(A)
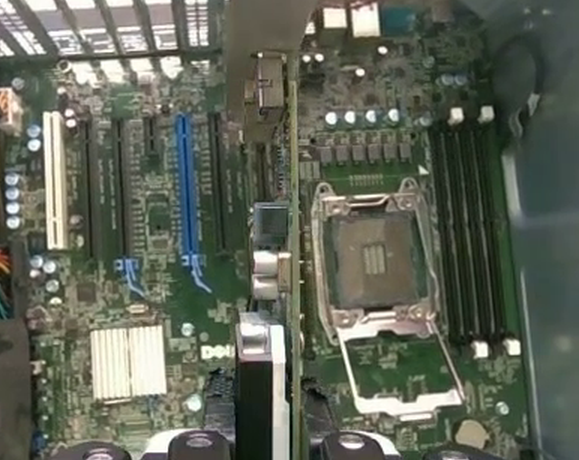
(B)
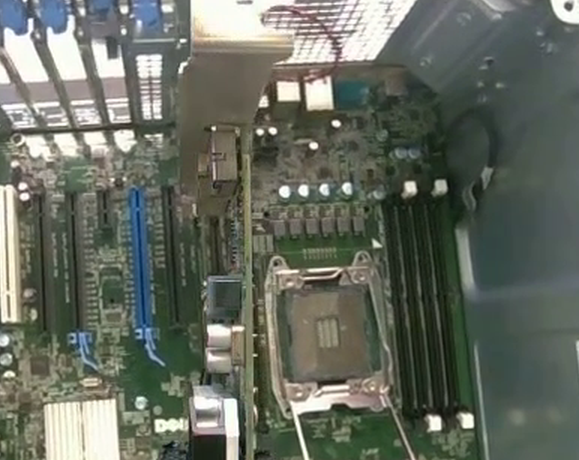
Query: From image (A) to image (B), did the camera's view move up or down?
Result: up
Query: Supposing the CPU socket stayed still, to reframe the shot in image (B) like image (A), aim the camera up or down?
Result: down
